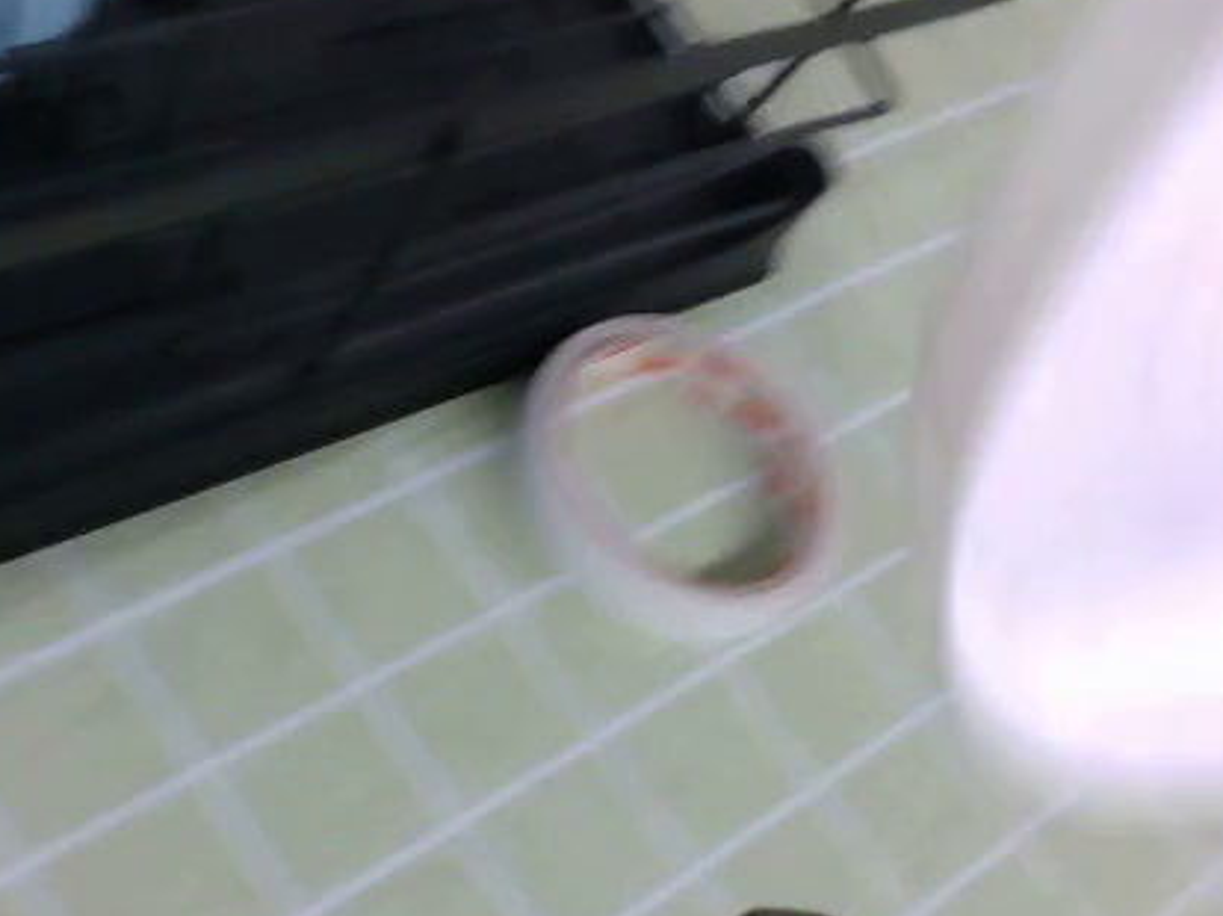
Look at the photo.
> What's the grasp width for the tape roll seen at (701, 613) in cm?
9.3
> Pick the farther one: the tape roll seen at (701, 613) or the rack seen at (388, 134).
tape roll
